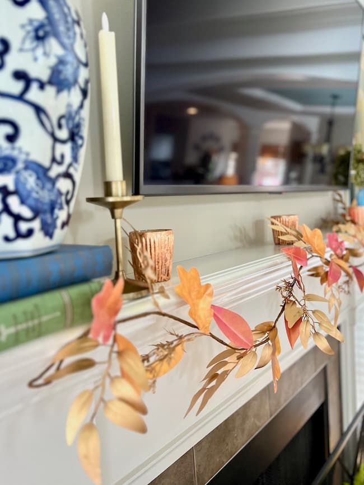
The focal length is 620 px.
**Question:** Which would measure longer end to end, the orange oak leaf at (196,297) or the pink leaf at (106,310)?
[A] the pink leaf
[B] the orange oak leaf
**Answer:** [B] the orange oak leaf

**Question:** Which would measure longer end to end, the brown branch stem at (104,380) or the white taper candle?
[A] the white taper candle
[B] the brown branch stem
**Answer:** [A] the white taper candle

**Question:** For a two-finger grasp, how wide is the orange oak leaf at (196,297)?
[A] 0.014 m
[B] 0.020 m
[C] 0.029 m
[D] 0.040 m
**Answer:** [D] 0.040 m

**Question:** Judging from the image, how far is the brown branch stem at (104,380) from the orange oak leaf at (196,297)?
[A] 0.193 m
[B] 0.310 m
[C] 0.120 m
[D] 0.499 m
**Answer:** [A] 0.193 m

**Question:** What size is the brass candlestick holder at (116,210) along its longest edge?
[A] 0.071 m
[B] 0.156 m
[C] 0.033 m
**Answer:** [B] 0.156 m

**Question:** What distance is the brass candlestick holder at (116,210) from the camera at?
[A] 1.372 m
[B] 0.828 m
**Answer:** [B] 0.828 m

